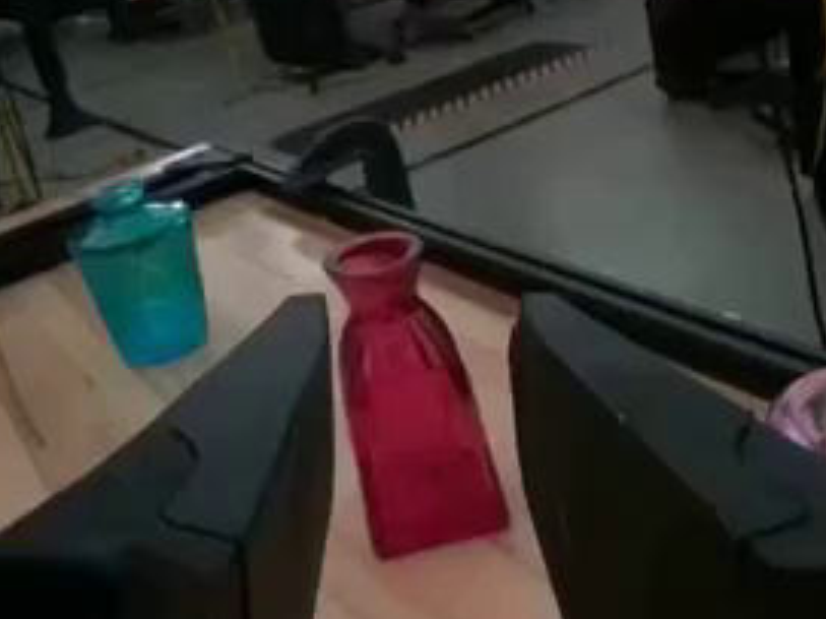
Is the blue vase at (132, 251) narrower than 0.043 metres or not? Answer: No
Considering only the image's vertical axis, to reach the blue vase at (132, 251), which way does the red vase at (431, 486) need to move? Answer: up
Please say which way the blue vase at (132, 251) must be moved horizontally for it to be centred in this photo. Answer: right
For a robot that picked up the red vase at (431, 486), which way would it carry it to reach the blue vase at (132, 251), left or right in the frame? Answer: left
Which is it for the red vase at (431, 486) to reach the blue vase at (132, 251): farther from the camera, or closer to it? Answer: farther
